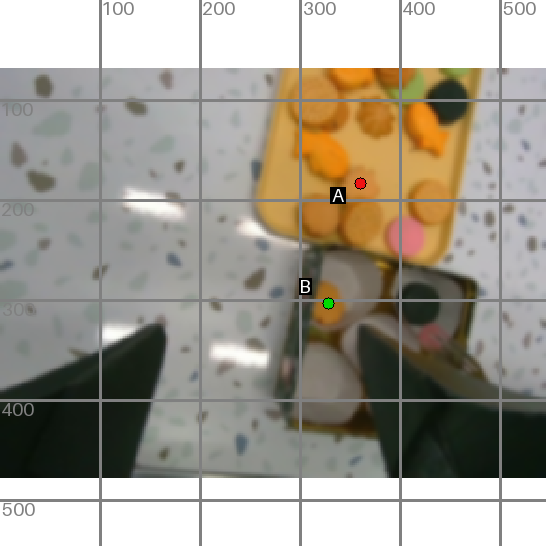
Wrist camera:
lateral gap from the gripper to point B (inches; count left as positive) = -2
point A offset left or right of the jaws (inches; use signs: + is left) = -4
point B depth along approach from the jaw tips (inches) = 5
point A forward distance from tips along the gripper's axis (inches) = 8
